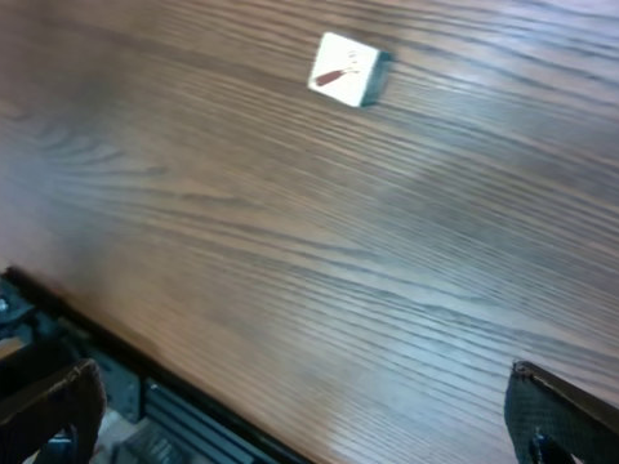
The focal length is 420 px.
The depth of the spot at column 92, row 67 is 34 centimeters.
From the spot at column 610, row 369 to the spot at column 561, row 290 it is 5 centimeters.
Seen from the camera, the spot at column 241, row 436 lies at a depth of 37 centimeters.
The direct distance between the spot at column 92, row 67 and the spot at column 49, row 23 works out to 6 centimeters.
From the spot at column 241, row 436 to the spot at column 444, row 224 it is 26 centimeters.
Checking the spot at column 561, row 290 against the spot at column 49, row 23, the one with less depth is the spot at column 561, row 290.
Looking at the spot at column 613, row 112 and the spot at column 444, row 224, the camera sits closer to the spot at column 613, row 112.
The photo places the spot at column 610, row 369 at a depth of 23 centimeters.
